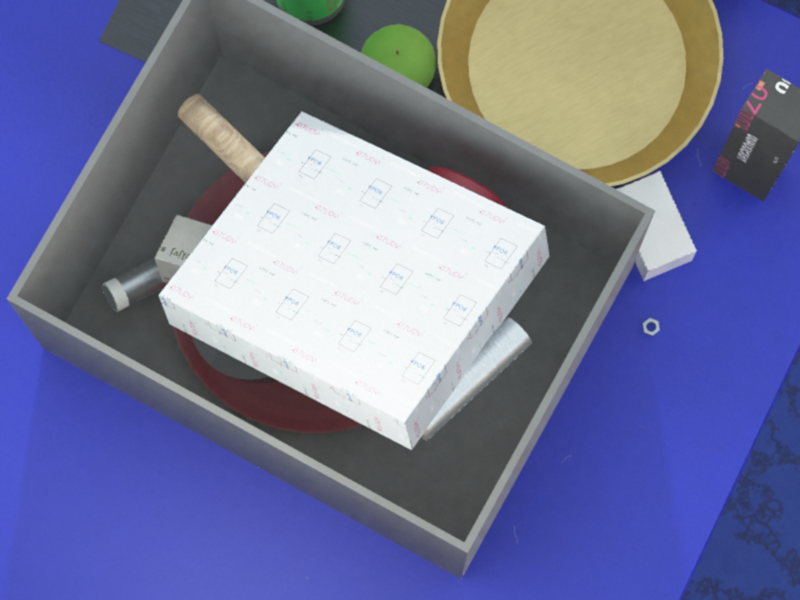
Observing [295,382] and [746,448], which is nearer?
[295,382]

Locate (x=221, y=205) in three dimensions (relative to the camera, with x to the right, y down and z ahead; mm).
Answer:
(-150, -79, 2349)

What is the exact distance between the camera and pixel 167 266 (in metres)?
2.28

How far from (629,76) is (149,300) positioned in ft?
1.48

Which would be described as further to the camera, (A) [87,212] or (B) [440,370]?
(A) [87,212]

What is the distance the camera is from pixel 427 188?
215.7 cm

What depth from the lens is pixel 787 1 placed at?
10.330 ft

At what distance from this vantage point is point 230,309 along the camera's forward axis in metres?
2.12

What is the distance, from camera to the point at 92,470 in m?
2.33

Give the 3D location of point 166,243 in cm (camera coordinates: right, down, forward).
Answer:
(-19.0, -4.6, 228.3)

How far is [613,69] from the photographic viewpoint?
2388 millimetres

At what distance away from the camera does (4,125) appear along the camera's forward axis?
238.5cm

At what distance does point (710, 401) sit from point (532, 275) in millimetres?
269

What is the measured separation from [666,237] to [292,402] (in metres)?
0.34

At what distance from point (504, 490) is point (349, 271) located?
0.695ft

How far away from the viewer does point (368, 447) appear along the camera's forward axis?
2329 millimetres

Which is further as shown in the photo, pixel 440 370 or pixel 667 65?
pixel 667 65
